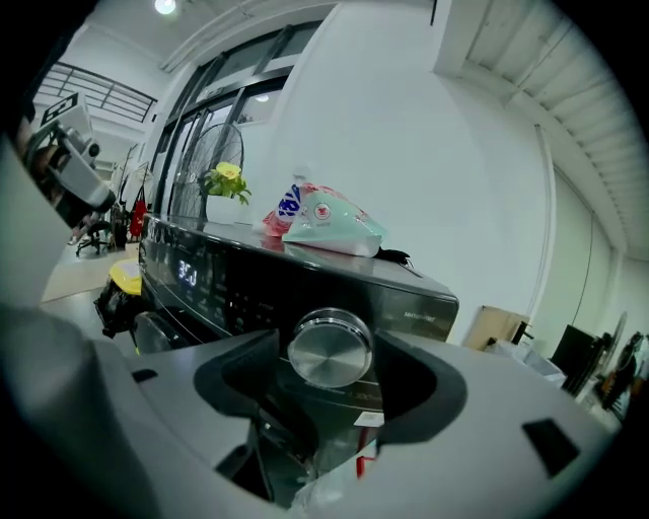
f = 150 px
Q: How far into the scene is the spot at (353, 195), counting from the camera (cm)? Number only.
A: 85
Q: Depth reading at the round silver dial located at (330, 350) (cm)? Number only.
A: 10
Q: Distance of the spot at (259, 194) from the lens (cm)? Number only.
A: 100
